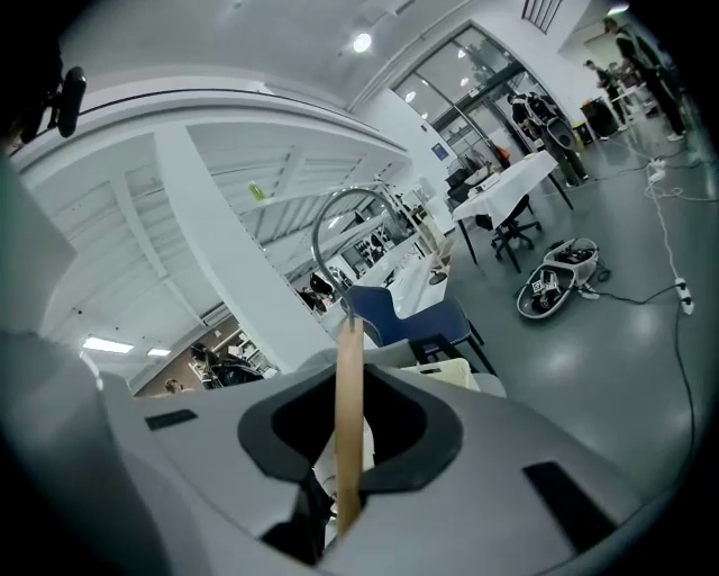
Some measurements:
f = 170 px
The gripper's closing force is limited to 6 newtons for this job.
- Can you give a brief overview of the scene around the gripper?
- The view shows a large, bright indoor workspace with white walls and a smooth grey-green floor. There are tables, chairs, cables and containers around the room, and several people are in the background. In the foreground, the gripper is holding an object with a curved hook.
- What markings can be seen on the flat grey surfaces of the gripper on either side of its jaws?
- Dark rectangular patches
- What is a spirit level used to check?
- A spirit level is used to check whether a surface is perfectly horizontal or vertical.
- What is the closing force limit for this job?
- The closing force limit is 6 newtons.
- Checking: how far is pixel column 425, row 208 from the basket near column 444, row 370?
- 192.2 inches.
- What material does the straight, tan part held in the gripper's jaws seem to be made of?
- Wood
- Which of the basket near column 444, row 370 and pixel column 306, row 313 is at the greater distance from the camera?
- Pixel column 306, row 313.
